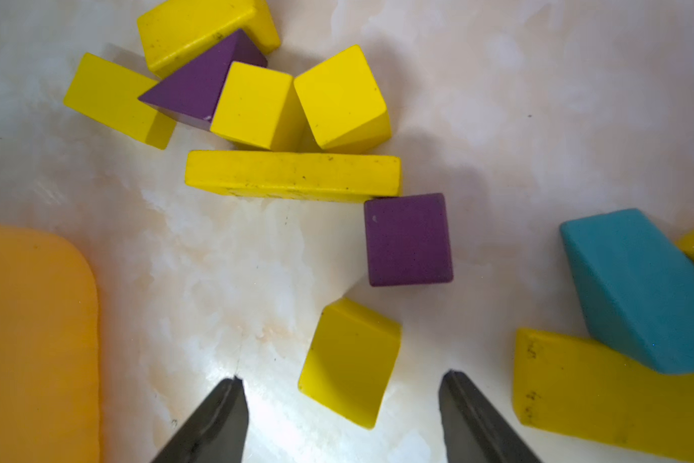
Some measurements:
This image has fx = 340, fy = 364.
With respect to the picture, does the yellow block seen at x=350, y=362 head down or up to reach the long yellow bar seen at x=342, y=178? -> up
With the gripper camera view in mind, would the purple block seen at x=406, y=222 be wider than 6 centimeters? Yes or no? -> no
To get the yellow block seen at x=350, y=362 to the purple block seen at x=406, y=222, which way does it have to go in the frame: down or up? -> up
